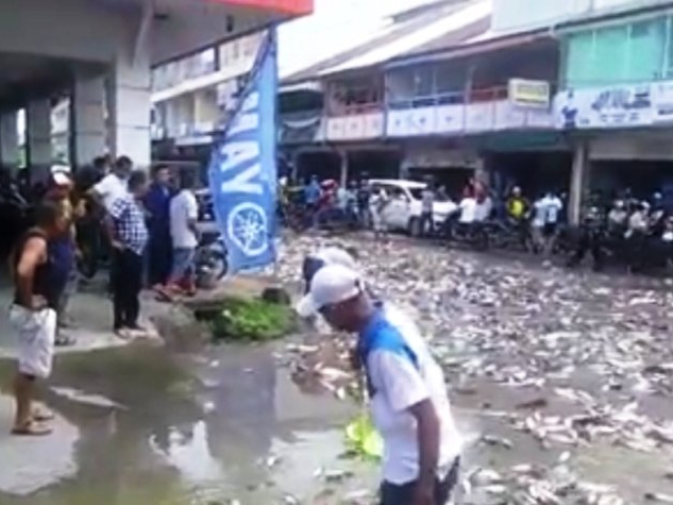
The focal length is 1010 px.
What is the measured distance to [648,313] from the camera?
13.6 metres

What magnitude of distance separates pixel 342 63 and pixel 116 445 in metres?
31.9

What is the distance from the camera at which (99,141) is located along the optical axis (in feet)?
48.0

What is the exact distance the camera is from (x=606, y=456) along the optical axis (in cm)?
627

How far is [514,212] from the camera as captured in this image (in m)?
24.6

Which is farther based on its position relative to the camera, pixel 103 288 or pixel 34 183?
pixel 34 183

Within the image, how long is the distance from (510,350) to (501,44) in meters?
17.1

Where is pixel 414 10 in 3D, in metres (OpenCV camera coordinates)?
(2.79, -8.71, 36.44)

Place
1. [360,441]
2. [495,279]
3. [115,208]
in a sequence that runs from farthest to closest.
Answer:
[495,279] → [115,208] → [360,441]

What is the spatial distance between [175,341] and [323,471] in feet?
14.0

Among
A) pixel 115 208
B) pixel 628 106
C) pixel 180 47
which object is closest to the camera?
pixel 115 208

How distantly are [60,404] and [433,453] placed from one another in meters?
4.71

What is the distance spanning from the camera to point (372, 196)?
29295 millimetres

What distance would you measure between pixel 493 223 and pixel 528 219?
0.93 metres

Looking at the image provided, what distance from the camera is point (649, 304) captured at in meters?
14.5

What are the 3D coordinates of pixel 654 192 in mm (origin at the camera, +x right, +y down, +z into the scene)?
(7385, -1383, 23630)

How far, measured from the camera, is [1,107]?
23229 mm

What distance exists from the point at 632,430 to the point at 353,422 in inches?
76.5

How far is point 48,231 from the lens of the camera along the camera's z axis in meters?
6.19

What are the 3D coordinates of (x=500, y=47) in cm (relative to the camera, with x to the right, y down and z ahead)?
(428, -536, 2653)

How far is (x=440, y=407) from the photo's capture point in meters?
3.29

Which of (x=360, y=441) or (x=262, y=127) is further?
(x=262, y=127)

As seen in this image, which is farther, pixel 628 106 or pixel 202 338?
pixel 628 106
